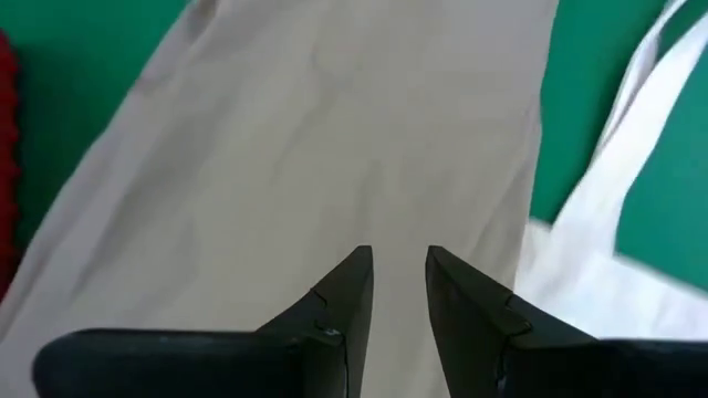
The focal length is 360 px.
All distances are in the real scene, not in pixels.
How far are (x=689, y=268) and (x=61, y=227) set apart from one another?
1.307 feet

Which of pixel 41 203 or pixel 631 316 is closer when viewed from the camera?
pixel 631 316

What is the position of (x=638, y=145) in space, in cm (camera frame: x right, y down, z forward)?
(16.7, -3.4, 20.9)

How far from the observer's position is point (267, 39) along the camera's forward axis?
26.8 cm

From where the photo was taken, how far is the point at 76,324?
237 millimetres

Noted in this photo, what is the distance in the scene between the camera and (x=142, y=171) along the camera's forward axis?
0.838 ft

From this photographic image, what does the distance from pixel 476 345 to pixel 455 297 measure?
0.49 inches

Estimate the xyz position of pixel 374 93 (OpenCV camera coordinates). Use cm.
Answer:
(1.2, -7.4, 24.3)

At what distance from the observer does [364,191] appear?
22.9cm

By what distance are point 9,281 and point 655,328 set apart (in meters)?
0.41

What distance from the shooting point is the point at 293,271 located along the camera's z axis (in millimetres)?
223

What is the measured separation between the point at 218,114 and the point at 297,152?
0.219ft

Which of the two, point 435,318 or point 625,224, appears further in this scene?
point 625,224

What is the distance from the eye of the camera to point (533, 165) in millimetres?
219

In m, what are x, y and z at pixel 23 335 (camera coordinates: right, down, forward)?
(-0.224, 0.090, 0.239)

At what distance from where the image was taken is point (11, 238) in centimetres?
25.7

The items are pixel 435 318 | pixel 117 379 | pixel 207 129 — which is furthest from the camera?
pixel 207 129

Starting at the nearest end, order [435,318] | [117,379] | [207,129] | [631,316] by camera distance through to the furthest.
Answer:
[117,379], [435,318], [631,316], [207,129]

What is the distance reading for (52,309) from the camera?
0.792 feet

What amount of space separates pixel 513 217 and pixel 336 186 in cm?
11.0

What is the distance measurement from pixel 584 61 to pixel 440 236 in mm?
150

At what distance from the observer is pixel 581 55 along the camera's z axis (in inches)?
9.14
